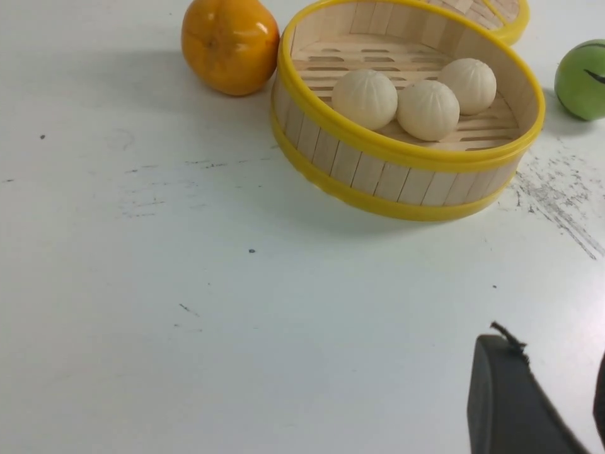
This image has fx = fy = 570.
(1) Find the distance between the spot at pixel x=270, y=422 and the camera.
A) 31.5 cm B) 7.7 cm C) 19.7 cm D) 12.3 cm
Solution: A) 31.5 cm
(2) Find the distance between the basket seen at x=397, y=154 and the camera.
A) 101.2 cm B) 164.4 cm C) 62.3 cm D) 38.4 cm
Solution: D) 38.4 cm
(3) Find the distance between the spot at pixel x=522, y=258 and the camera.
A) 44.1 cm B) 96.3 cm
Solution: A) 44.1 cm
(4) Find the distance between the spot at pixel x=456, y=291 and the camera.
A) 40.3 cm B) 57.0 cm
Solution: A) 40.3 cm
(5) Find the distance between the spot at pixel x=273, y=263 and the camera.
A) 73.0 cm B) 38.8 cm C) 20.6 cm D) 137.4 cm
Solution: B) 38.8 cm
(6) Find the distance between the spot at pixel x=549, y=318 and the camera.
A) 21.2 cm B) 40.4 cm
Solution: B) 40.4 cm
